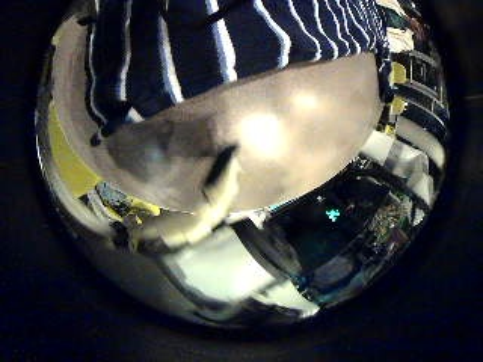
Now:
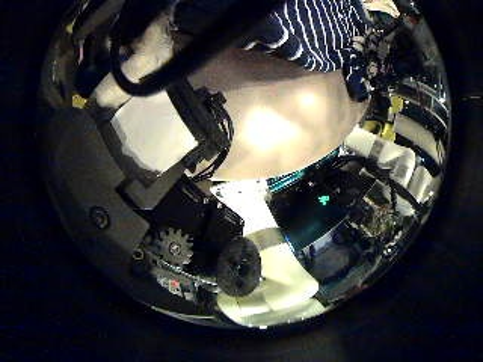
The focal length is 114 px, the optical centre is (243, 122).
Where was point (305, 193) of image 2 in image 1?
[312, 207]
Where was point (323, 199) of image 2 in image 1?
[332, 214]
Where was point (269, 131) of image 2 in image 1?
[275, 137]
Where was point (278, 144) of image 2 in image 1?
[290, 158]
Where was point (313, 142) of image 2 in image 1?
[337, 151]
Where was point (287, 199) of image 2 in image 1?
[290, 215]
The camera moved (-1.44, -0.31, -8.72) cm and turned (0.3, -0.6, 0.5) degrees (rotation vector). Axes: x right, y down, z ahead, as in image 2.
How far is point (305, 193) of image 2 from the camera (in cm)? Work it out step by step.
In image 1: (312, 207)
Lens distortion: too large to triangulate
Estimated depth ≈ 33.4 cm
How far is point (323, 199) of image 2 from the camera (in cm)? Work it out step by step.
In image 1: (332, 214)
Lens distortion: too large to triangulate
Estimated depth ≈ 29.1 cm
